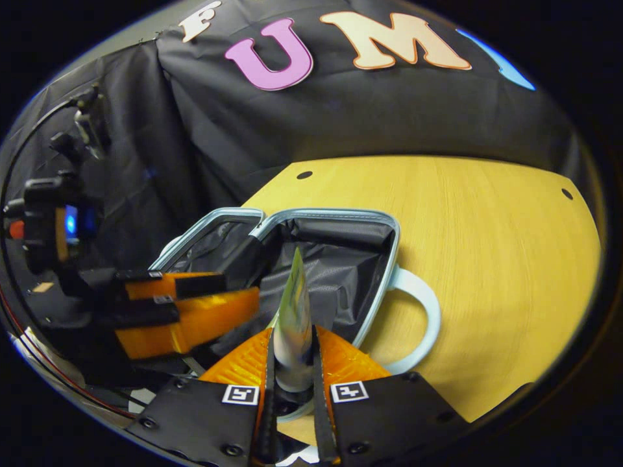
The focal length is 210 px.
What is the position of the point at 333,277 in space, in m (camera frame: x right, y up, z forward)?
(0.033, -0.074, 0.298)

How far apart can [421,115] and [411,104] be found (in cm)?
4.5

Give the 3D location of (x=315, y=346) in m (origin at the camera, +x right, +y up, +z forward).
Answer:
(0.004, -0.076, 0.107)

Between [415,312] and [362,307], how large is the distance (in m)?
0.08

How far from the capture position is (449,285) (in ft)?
0.82

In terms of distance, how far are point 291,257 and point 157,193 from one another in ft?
2.34

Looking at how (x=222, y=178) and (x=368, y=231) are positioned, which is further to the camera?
(x=222, y=178)

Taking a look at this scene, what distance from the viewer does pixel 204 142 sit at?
2.557 feet

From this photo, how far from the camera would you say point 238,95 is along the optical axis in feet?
1.86

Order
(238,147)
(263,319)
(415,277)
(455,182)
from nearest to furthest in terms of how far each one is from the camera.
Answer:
(415,277) < (263,319) < (455,182) < (238,147)

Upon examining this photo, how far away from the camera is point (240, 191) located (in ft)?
3.17

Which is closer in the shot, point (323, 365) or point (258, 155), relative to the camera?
point (323, 365)

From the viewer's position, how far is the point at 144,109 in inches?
19.92

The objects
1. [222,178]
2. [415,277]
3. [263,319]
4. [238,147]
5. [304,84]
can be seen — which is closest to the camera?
[415,277]

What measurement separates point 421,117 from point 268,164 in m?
0.61

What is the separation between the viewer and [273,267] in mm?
374

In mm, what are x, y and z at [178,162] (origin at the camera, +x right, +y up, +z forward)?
(-581, 367, 733)

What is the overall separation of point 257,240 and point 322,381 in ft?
1.05

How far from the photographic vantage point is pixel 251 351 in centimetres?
9.9

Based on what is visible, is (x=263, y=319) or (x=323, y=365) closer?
(x=323, y=365)

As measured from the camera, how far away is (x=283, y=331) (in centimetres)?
9.7

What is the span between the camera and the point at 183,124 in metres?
0.71

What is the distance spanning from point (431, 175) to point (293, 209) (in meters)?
0.39
